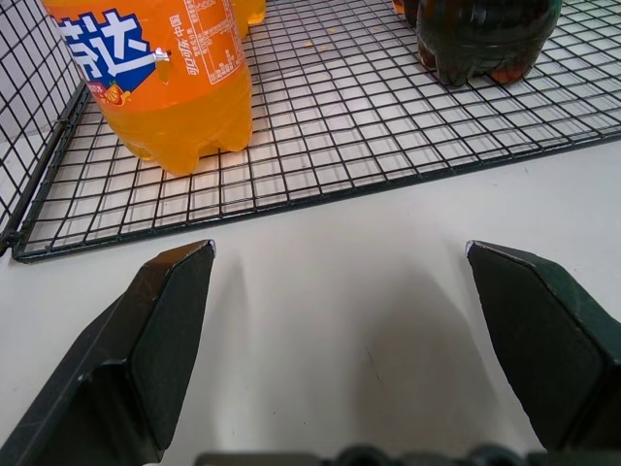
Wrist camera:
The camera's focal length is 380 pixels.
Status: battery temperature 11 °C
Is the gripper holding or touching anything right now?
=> No, its fingers are open with nothing between them.
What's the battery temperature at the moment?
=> 11 °C
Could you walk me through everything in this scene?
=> A white surface fills the foreground, with two dark gripper fingers reaching in from the left and right. Behind it is a black wire mesh rack or basket holding plastic bottles of drink. One at the left has bright orange liquid and an orange label with white and blue lettering, and a darker one stands at the upper right.
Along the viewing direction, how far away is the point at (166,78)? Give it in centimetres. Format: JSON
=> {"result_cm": 12.9}
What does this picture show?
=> It shows an open gripper over a white surface, in front of a black wire mesh rack with bottles of soft drink on it.
